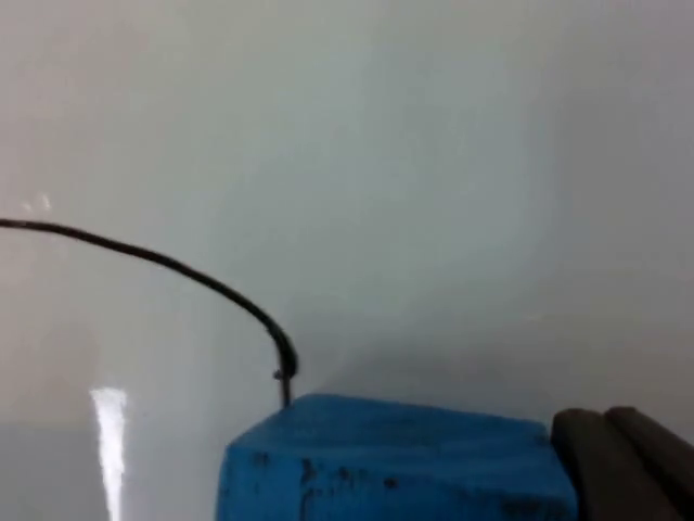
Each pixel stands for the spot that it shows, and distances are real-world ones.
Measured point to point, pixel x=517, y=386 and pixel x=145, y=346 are 3.4 in apart.
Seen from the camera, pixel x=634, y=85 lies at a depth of 5.4 in.
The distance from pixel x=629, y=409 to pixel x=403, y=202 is 2.4 in.
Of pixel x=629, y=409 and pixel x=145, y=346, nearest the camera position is pixel x=629, y=409.
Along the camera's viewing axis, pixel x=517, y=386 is 5.5 in out.
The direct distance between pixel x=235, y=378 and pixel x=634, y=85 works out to 4.2 in.
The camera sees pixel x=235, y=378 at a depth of 6.0 in.
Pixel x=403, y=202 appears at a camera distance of 5.8 in.
